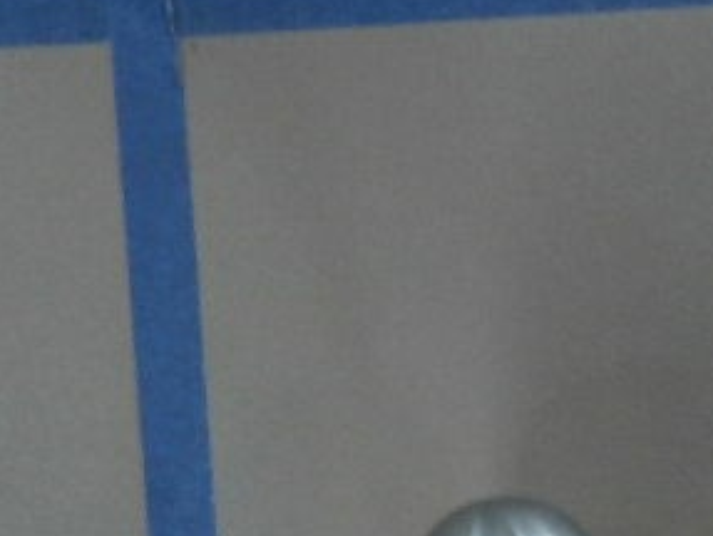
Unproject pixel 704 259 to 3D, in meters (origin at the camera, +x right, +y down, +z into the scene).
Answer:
(0.050, -0.001, 0.164)

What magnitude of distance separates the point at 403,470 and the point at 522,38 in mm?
64

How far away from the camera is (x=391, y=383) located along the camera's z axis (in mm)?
166

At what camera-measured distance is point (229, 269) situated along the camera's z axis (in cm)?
16.9

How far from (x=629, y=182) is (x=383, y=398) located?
0.154 feet

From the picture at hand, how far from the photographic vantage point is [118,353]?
0.170m

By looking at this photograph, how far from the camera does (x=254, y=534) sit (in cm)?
16.8

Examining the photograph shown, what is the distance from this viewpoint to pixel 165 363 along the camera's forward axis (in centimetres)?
16.9

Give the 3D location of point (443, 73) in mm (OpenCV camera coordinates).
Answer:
(12, -28, 167)

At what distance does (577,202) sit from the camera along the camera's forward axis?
165mm

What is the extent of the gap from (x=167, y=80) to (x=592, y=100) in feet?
0.199

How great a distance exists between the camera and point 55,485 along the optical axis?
170 mm

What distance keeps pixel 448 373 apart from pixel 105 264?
2.04 inches

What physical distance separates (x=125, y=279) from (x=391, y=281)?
0.038m

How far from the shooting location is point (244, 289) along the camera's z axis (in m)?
0.168

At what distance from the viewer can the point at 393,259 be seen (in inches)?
6.56

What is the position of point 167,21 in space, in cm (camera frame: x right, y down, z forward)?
(-2.7, -3.5, 17.0)
